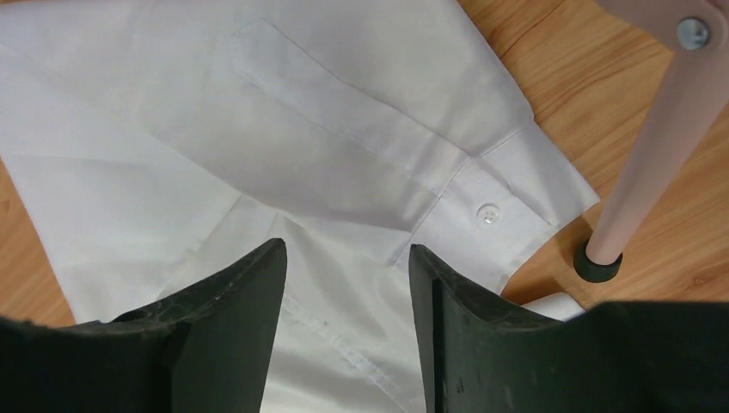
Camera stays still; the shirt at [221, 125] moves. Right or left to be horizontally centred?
Right.
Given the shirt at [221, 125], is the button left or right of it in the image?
Right.
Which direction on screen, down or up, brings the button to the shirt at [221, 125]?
Up.
